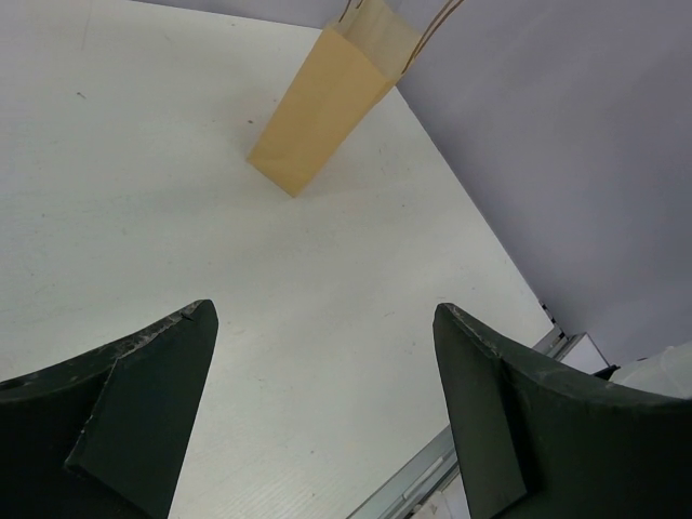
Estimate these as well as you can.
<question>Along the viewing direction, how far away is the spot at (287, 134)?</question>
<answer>About 50.3 centimeters.</answer>
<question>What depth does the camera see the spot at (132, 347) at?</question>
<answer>About 9.9 centimeters.</answer>
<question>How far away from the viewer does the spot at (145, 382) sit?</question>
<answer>About 9.8 centimeters.</answer>
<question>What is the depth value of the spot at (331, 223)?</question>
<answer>About 58.3 centimeters.</answer>
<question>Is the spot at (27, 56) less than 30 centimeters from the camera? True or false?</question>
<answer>False.</answer>
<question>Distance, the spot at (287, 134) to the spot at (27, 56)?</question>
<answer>About 29.0 centimeters.</answer>
